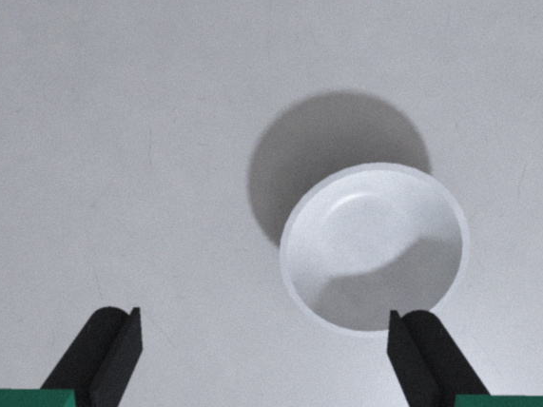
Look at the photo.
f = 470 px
distance camera the bowl at column 374, row 247
Give it in cm. 20.7 cm.
Can you tell how far the spot at column 301, row 86 is from the camera in cm? 19.0 cm.
Figure out whether the spot at column 228, row 371 or the spot at column 347, row 29 is nearer the camera. The spot at column 347, row 29.
